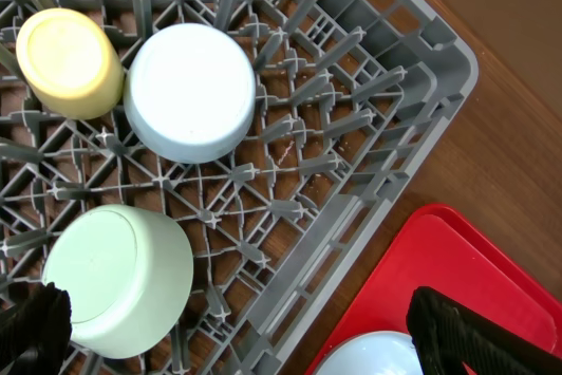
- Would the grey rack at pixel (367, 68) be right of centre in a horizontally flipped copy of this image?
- No
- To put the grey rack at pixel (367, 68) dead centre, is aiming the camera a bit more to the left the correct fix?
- No
